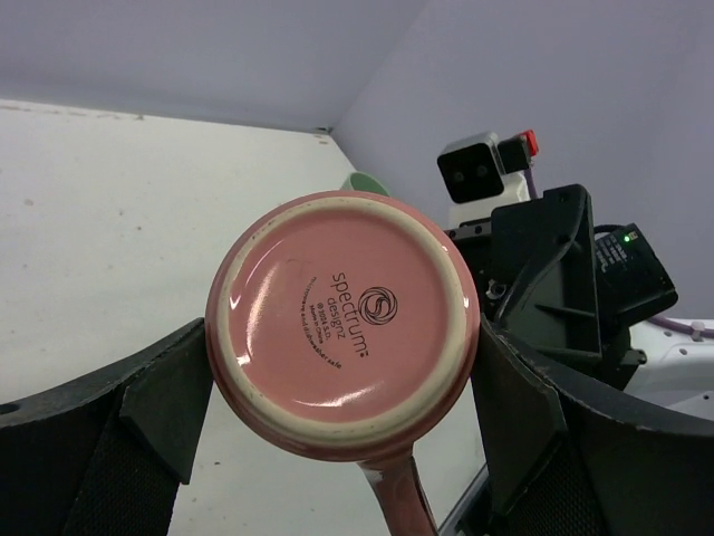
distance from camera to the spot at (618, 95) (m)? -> Approx. 0.71 meters
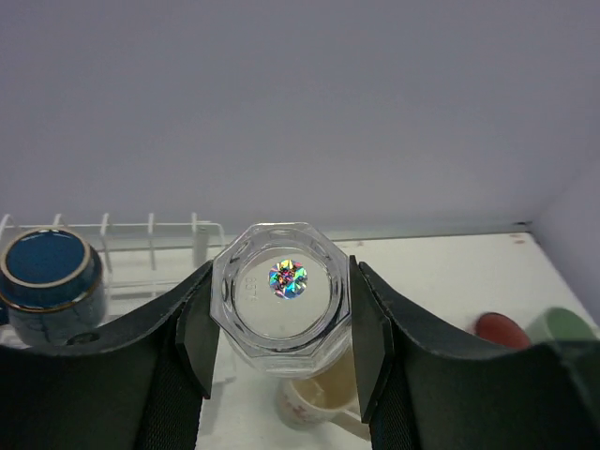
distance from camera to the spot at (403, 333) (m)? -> Approx. 0.09 meters
